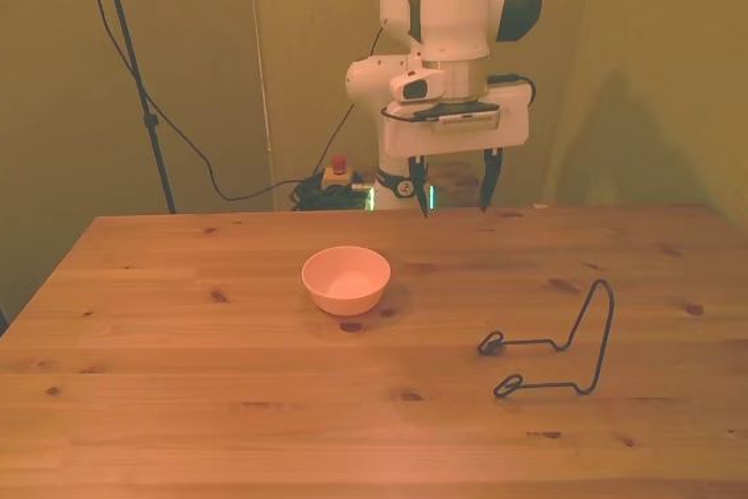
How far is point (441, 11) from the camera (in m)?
0.624
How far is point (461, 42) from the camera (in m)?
0.636
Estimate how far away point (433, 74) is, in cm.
66.3
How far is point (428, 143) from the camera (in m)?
0.716
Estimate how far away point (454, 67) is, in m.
0.647
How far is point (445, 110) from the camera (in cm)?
68.9
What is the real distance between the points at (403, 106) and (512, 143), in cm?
16.3
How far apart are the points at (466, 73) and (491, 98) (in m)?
0.062
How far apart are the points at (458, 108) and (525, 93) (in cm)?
9.9
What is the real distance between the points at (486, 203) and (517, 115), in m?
0.133
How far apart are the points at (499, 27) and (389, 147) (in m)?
0.217
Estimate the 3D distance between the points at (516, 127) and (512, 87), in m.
0.052
